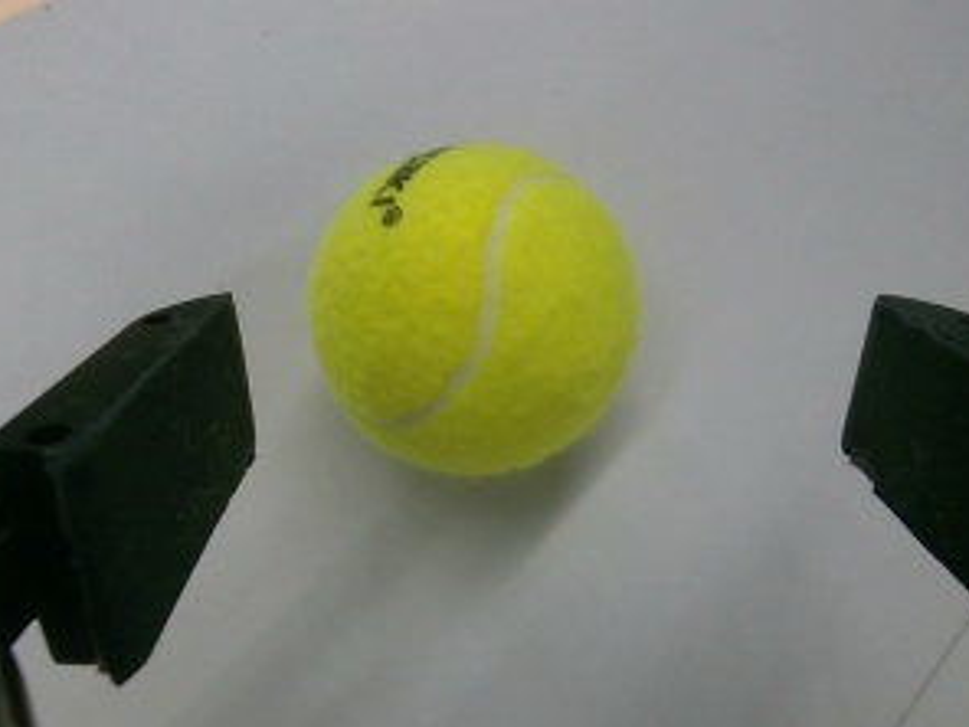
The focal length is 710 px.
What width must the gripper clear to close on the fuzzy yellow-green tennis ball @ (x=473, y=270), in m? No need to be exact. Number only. 0.06
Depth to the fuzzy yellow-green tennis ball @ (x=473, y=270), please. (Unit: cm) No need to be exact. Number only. 12
